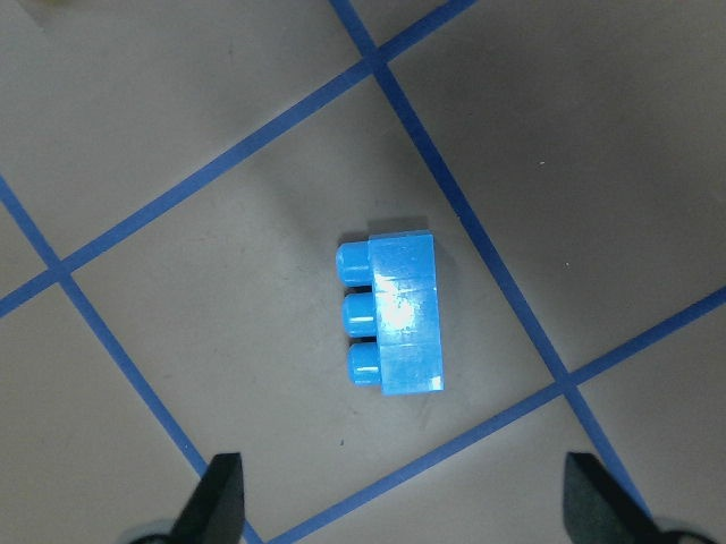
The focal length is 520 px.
Question: fingertips to the blue block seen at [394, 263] under 2.8 inches? (Y/N)
Answer: N

